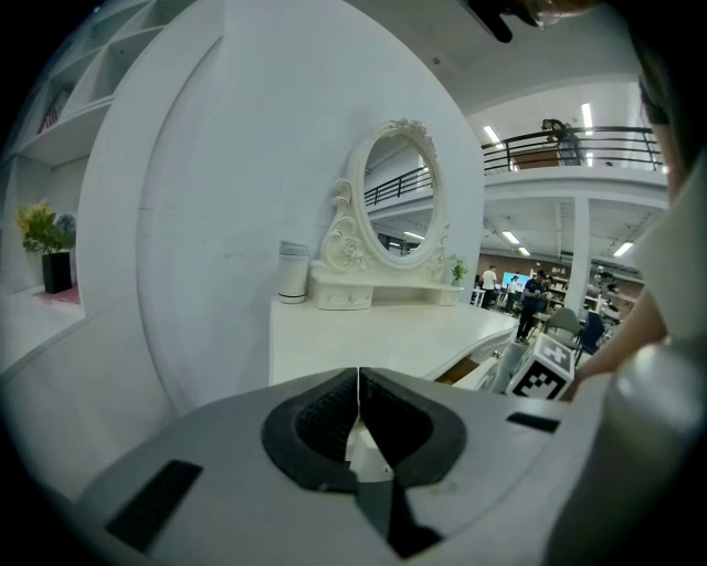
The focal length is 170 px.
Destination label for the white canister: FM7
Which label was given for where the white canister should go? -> The white canister should go to FM7.
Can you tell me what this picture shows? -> A gripper's view of a white dressing table with an ornate oval mirror, next to white shelves, with people and a railed upper level in the large room behind.
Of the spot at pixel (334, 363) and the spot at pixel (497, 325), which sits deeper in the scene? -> spot at pixel (497, 325)
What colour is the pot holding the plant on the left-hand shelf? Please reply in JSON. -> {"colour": "black"}
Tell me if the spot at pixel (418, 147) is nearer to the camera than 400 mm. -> no
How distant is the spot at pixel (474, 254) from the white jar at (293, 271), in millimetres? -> 1263
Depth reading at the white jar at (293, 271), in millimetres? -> 461
